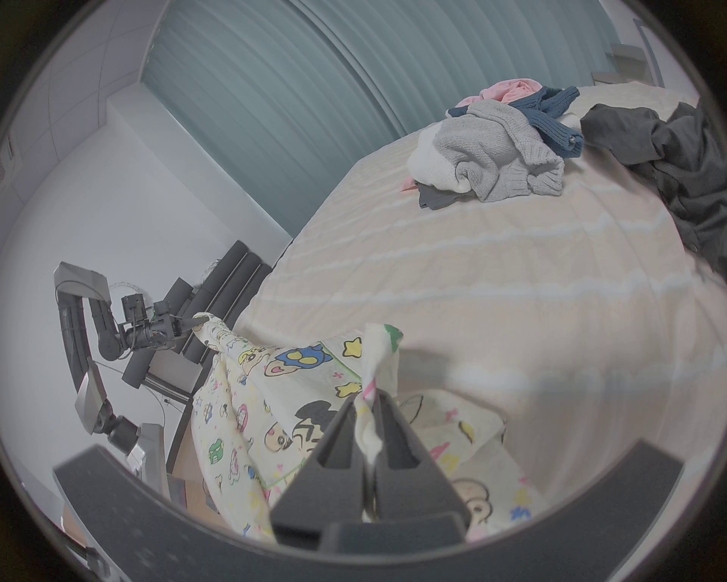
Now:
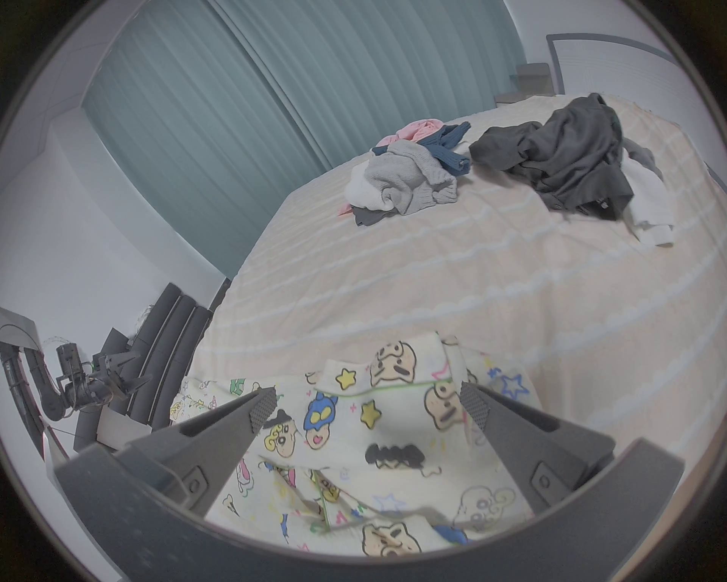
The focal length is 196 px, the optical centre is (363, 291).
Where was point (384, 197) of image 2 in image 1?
[458, 174]
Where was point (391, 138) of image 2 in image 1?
[473, 99]
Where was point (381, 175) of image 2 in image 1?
[457, 143]
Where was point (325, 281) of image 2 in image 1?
[367, 277]
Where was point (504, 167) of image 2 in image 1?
[628, 160]
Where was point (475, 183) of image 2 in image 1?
[586, 174]
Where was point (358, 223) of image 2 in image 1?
[421, 204]
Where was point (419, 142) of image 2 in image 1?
[512, 104]
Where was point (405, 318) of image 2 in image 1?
[449, 373]
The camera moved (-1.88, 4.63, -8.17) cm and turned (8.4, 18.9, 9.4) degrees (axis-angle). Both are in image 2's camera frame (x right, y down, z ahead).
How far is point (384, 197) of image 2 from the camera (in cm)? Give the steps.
Match in image 1: (458, 174)
Lens distortion: too large to triangulate
Depth by eye: about 35.9 cm
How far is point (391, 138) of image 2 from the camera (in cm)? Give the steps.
Match in image 1: (473, 99)
Lens distortion: too large to triangulate
Depth by eye: about 47.8 cm
